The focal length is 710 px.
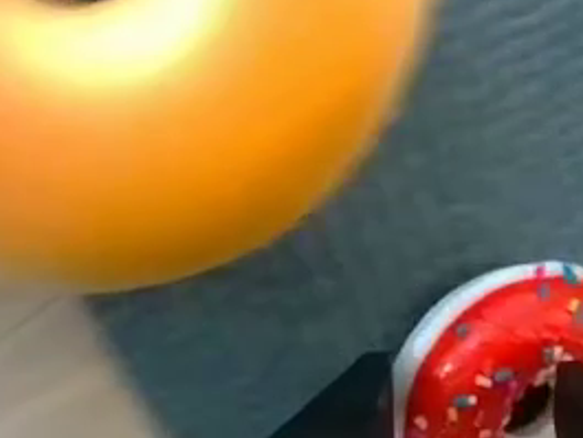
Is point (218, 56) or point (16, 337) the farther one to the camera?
point (16, 337)

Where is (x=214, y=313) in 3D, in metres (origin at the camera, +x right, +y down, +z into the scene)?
(-0.012, 0.015, 0.117)

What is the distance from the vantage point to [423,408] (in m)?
0.103

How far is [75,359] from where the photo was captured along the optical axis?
0.117 meters

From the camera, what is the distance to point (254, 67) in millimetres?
80

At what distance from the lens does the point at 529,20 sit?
0.112 metres

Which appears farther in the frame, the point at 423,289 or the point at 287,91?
the point at 423,289

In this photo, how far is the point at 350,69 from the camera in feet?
0.269

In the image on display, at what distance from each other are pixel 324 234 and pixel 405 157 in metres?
0.018

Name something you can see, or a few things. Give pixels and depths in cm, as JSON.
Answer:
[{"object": "big orange donut", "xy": [40, 60], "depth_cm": 7.9}]

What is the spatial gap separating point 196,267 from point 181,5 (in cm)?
3.1

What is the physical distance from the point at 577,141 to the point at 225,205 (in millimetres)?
67

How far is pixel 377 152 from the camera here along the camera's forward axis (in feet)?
0.373

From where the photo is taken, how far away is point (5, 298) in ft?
0.373

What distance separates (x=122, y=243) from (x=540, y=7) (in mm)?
74

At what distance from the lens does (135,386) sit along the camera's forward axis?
0.119m

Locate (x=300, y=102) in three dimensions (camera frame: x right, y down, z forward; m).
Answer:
(0.001, -0.013, 0.082)
